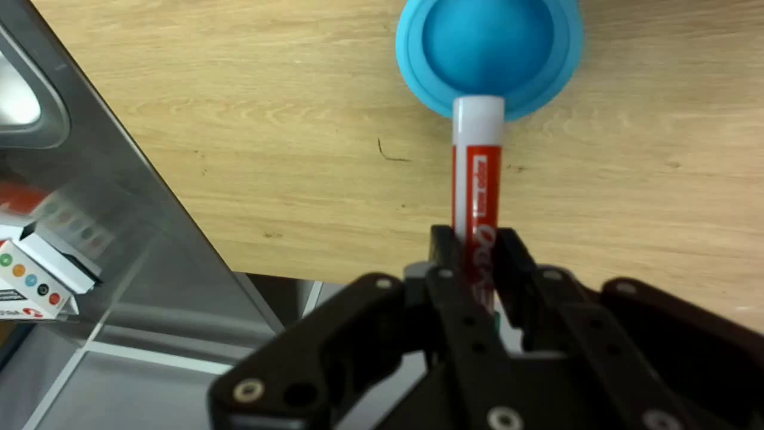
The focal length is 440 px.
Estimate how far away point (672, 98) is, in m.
0.315
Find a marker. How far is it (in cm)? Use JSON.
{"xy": [478, 109], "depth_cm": 15.3}
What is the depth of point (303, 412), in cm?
8.5
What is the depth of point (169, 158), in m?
0.480
